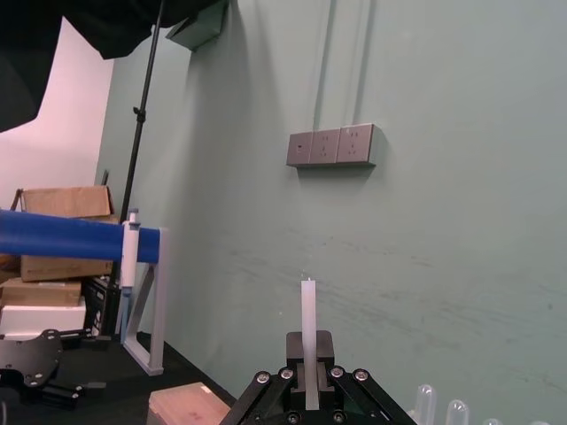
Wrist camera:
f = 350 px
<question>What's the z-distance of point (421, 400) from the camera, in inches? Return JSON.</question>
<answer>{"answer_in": 9.9}</answer>
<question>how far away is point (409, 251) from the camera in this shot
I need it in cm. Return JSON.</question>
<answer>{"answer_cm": 70.2}</answer>
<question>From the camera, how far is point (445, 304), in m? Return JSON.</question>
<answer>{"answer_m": 0.638}</answer>
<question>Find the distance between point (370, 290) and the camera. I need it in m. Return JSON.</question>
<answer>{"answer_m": 0.752}</answer>
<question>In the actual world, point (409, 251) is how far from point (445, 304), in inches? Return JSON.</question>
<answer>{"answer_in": 4.7}</answer>
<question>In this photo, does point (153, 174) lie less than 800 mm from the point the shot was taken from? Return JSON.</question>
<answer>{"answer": false}</answer>
